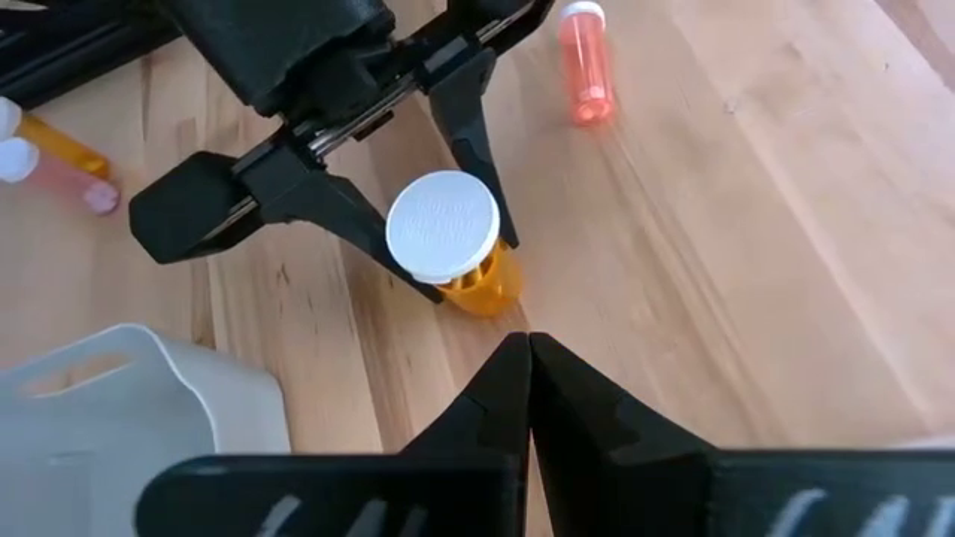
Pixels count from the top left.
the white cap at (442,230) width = 0.044 metres
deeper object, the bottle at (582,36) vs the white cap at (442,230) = The bottle
